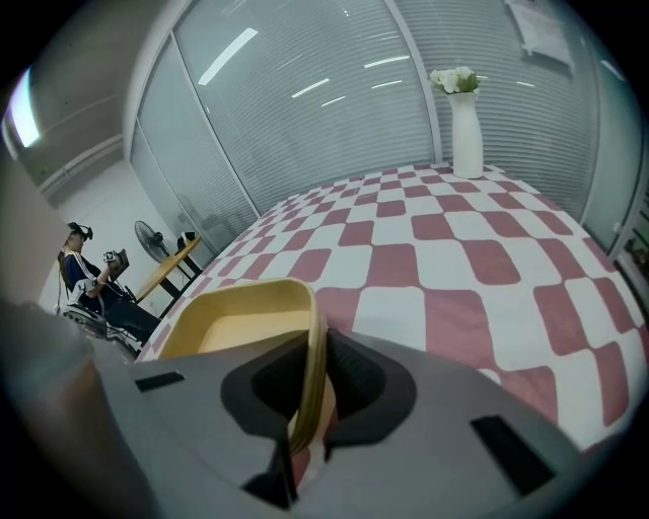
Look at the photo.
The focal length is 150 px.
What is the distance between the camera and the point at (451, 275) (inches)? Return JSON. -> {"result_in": 6}
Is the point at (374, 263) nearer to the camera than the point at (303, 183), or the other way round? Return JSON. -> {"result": "point at (374, 263)"}
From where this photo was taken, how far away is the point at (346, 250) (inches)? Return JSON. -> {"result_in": 10}
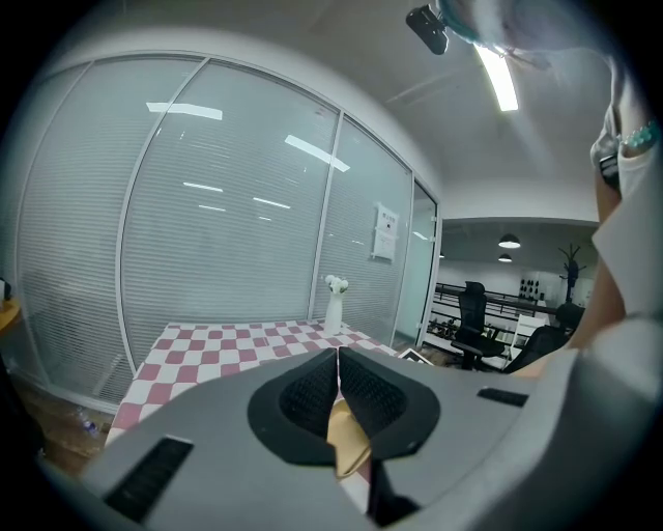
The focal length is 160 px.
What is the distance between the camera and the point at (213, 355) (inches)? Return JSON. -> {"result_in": 17}
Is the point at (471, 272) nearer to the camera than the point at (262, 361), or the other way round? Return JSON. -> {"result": "point at (262, 361)"}
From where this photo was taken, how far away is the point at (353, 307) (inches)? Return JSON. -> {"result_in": 49}
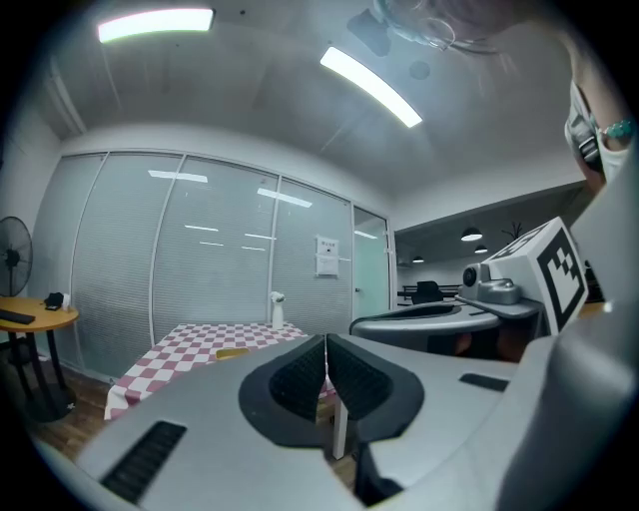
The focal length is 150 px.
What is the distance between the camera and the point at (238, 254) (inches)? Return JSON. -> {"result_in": 52}
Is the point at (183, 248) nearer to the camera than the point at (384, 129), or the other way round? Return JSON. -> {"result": "point at (183, 248)"}
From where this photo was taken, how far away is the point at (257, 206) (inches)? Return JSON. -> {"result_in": 58}
